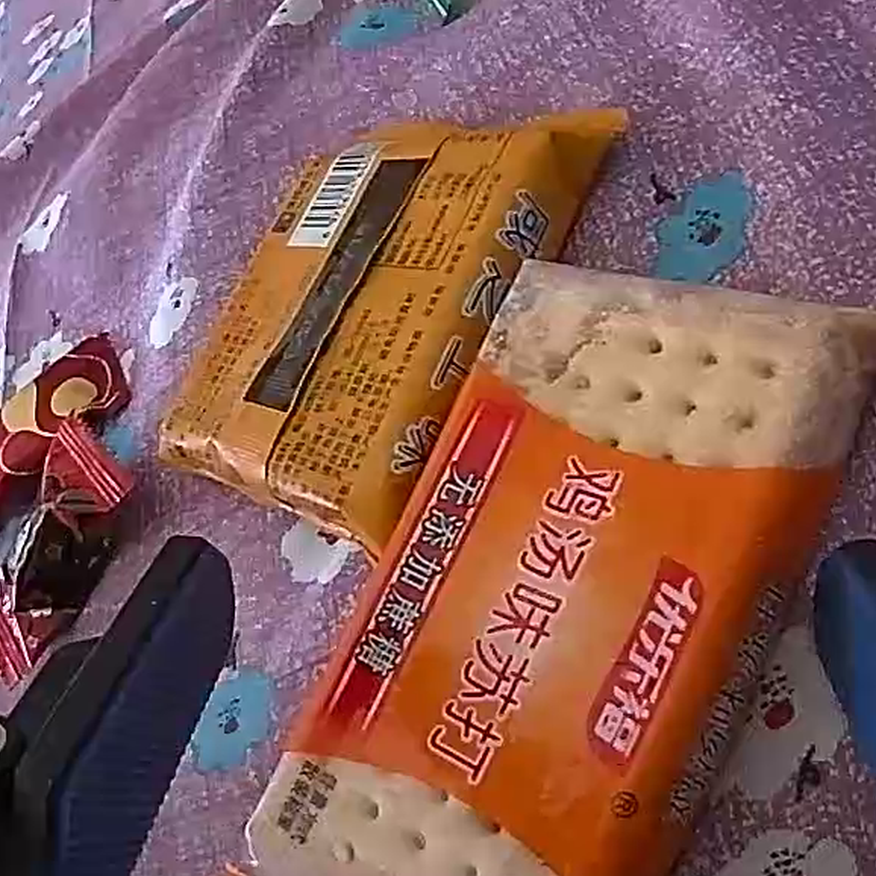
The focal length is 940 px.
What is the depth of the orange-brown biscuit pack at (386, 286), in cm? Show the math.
Actual size ≈ 8.5 cm
Opposite edges: (264, 503), (477, 127)
Apparent size = √((477 - 264)² + (503 - 127)²) = 432 px
Distance = focal length × actual size / apparent size = 940 × 8.5 / 432 = 18.5 cm
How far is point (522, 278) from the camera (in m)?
0.157
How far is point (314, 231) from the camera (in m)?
0.198
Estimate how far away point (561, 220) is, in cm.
17.7
